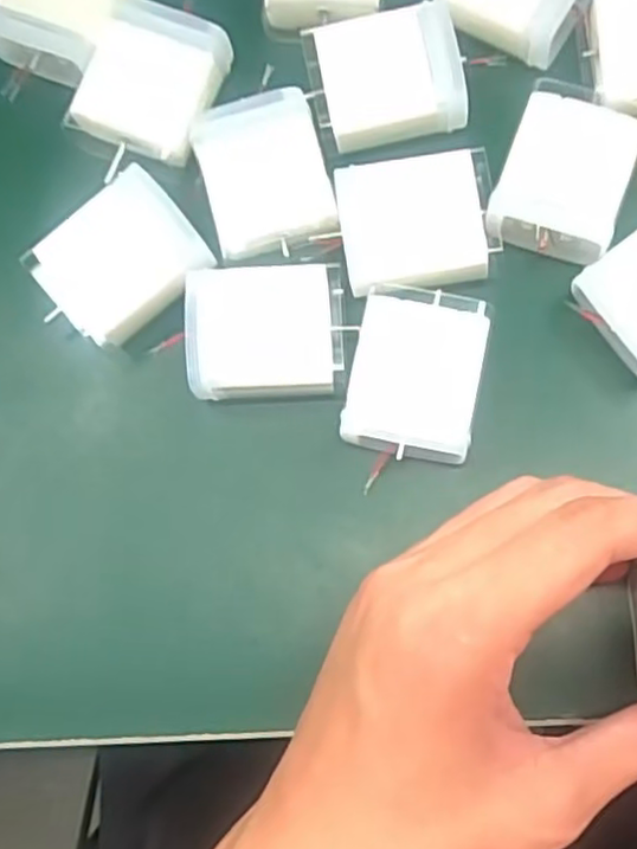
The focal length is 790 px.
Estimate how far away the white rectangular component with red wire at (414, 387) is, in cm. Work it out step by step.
Endpoints: (428, 294), (400, 460)
Real size ≈ 5.5 cm
Apparent size = √((428 − 400)² + (460 − 294)²) = 168 px
Distance = focal length × real size / apparent size = 790 × 5.5 / 168 = 25.9 cm
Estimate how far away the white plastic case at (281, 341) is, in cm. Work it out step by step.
Endpoints: (184, 332), (357, 332)
Real size ≈ 5.8 cm
Apparent size = 357 − 184 = 173 px
Distance = focal length × real size / apparent size = 790 × 5.8 / 173 = 26.5 cm
